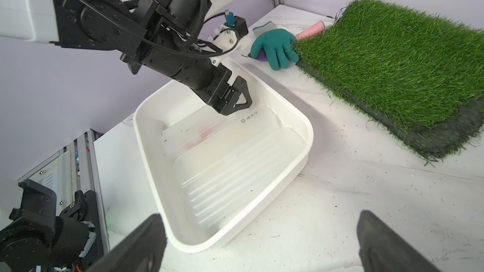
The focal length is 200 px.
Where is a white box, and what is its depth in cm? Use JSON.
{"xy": [310, 131], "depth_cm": 29.7}
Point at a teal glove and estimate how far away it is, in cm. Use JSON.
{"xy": [274, 48], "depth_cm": 53.0}
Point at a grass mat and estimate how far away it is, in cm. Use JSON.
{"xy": [408, 67], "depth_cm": 38.0}
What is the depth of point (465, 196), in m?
0.263
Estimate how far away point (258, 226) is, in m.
0.307
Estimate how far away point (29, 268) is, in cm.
28.3
